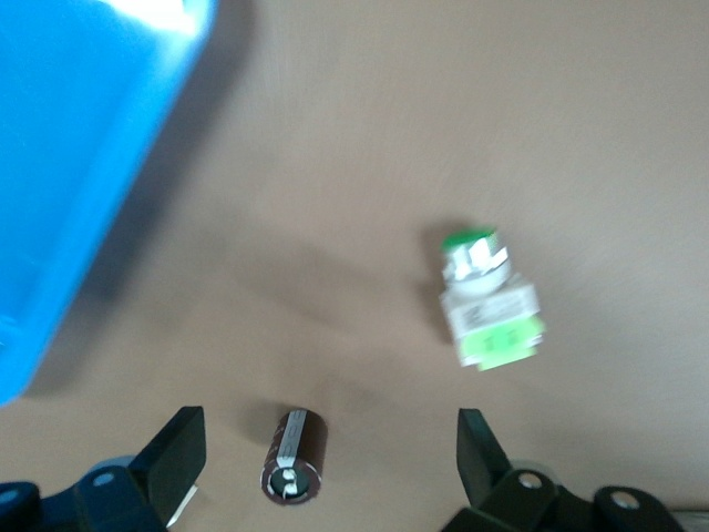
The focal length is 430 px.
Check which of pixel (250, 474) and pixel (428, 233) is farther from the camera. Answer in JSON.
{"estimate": "pixel (250, 474)"}
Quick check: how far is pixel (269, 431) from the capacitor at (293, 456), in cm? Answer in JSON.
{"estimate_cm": 4.6}
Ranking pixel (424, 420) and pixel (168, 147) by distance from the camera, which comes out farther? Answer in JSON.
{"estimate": "pixel (424, 420)"}
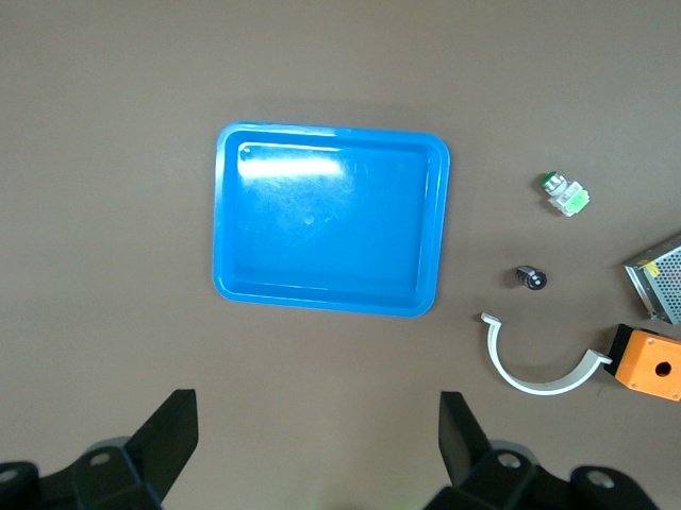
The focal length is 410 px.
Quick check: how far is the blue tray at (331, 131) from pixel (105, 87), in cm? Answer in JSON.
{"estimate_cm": 35.2}
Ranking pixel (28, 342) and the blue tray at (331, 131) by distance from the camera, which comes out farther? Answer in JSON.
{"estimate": "pixel (28, 342)"}
